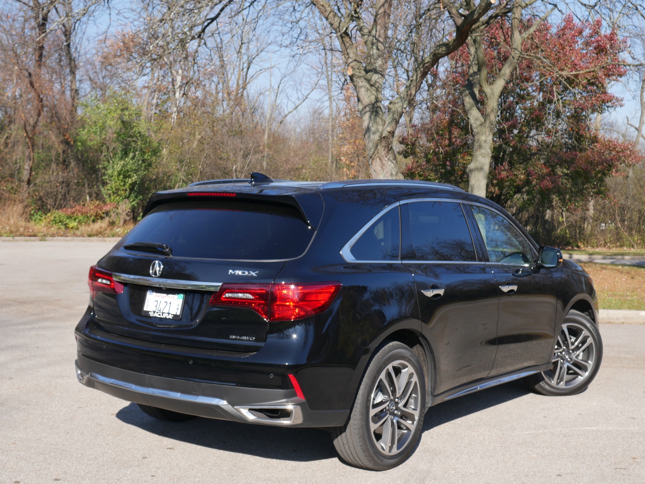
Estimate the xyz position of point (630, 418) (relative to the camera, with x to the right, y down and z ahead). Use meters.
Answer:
(2.50, 1.43, 5.77)

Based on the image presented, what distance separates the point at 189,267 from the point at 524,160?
22774 mm

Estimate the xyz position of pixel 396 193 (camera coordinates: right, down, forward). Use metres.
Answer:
(0.53, -0.35, 5.05)

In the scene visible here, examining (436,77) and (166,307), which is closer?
(166,307)

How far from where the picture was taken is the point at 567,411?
6026mm

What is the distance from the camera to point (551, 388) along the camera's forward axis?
6545mm

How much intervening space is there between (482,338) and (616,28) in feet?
36.4

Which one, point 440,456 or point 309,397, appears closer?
point 309,397

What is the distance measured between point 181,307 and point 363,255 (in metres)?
1.17

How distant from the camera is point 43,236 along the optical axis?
25362 millimetres

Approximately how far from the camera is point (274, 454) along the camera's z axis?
188 inches

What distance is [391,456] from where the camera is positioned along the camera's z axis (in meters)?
4.53

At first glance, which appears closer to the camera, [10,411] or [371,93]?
[10,411]

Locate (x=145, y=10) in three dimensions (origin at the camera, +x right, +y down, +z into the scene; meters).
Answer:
(-3.50, -4.56, 14.01)

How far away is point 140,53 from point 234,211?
10.6 meters

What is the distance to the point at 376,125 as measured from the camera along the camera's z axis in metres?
15.4

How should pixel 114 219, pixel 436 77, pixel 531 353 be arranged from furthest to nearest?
pixel 114 219 > pixel 436 77 > pixel 531 353

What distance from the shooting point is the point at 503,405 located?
6.22 meters

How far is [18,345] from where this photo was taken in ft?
26.2

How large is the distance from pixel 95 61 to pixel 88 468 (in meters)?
34.6

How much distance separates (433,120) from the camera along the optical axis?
24.0m

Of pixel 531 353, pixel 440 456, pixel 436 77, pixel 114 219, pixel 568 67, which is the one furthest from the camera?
pixel 114 219

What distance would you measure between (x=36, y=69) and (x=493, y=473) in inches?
1153
